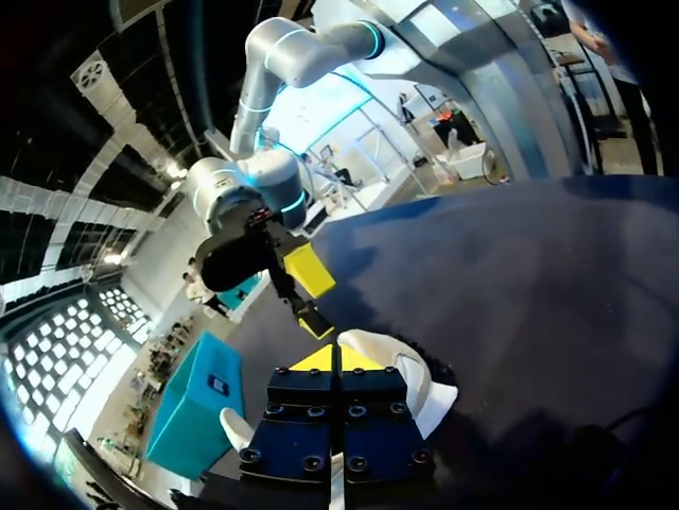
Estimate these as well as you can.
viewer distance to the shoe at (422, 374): 155 millimeters
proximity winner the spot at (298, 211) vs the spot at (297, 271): the spot at (297, 271)
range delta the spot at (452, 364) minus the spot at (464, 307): -40 millimeters
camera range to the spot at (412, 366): 154 millimeters
